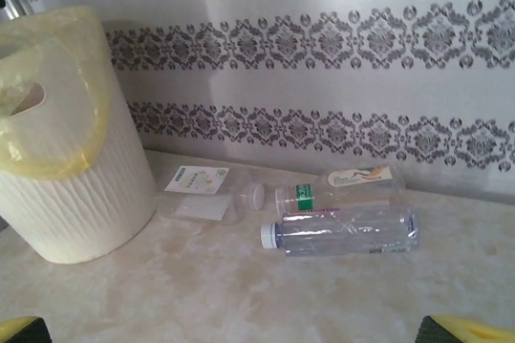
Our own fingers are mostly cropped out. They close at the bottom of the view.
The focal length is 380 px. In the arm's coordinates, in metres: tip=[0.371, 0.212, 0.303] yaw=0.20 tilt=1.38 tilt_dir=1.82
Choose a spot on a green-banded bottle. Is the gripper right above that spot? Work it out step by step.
Green-banded bottle: at (337, 189)
Going straight down, the gripper lands: below the image
Gap right in the image ≈ 0.084 m
Gap up in the image ≈ 0.329 m
Image right, in the arm's axes = (cos(yaw), sin(yaw)) = (cos(0.20), sin(0.20)) = (0.980, 0.199)
Image up, in the arm's axes = (-sin(yaw), cos(yaw)) = (-0.199, 0.980)
Move = gap right × image right + gap up × image up = 0.084 × (0.980, 0.199) + 0.329 × (-0.199, 0.980) = (0.017, 0.339) m
Goal = tip + move = (0.371, 0.212) + (0.017, 0.339) = (0.388, 0.551) m
Length of the move = √(0.017² + 0.339²) = 0.339 m
Lined up (within 0.02 m)? 0.339 ≥ 0.02, so no
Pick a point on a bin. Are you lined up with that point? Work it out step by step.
Bin: at (50, 179)
Going straight down, the gripper lands: below the image
Gap right in the image ≈ -0.253 m
Gap up in the image ≈ 0.319 m
Image right, in the arm's axes = (cos(yaw), sin(yaw)) = (cos(0.20), sin(0.20)) = (0.980, 0.199)
Image up, in the arm's axes = (-sin(yaw), cos(yaw)) = (-0.199, 0.980)
Move = gap right × image right + gap up × image up = -0.253 × (0.980, 0.199) + 0.319 × (-0.199, 0.980) = (-0.311, 0.262) m
Goal = tip + move = (0.371, 0.212) + (-0.311, 0.262) = (0.060, 0.474) m
Length of the move = √((-0.311)² + 0.262²) = 0.407 m
Lined up (within 0.02 m)? 0.407 ≥ 0.02, so no
